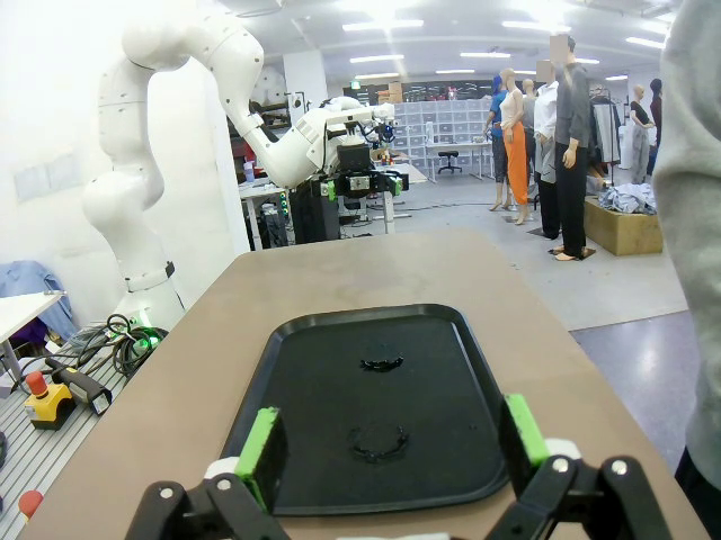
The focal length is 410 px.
### Is the surface at (x=602, y=123) or is the surface at (x=638, y=146) the farther one from the camera? Use a full sentence.
For the surface at (x=602, y=123) versus the surface at (x=638, y=146), the deeper object is the surface at (x=638, y=146).

### How far is the surface at (x=638, y=146) from the surface at (x=331, y=228) (meters)? Use a full sentence.
The surface at (x=638, y=146) and the surface at (x=331, y=228) sit about 4.85m from each other.

### Between the surface at (x=658, y=29) and the surface at (x=420, y=96), what's the distance (meters)? Use a full sentence.
distance from the surface at (x=658, y=29) to the surface at (x=420, y=96) is roughly 3.78m

### I want the one farther from the camera, the surface at (x=331, y=228) or the surface at (x=420, y=96). Use a full sentence.
In this photo, of the surface at (x=331, y=228) and the surface at (x=420, y=96), the more distant one is the surface at (x=420, y=96).

### How far is the surface at (x=602, y=123) away from the surface at (x=514, y=117) (meters)? Use a full sentence.
The Euclidean distance from the surface at (x=602, y=123) to the surface at (x=514, y=117) measures 1.12m.

